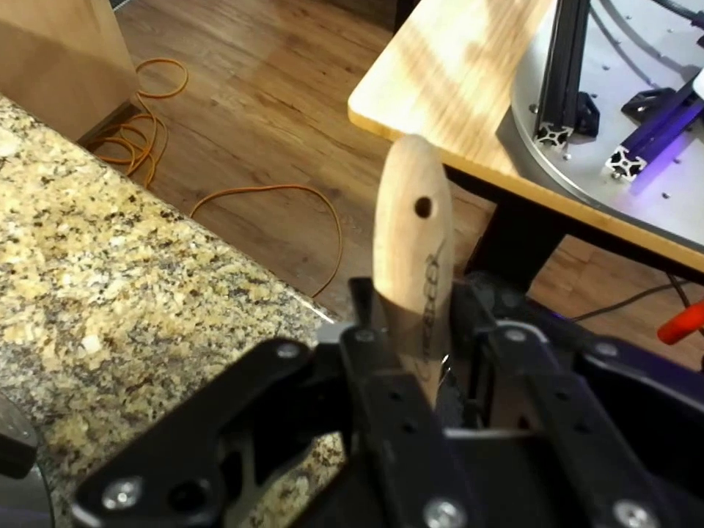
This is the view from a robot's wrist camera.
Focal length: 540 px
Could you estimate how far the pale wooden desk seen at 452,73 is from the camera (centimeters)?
Around 51.2 cm.

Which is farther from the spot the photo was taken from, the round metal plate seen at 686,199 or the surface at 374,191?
The surface at 374,191.

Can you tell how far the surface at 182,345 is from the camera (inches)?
Around 16.0 in.

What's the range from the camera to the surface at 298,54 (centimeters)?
Around 180.7 cm.

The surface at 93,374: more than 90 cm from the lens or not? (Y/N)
N.

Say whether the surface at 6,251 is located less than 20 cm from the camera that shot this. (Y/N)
N.

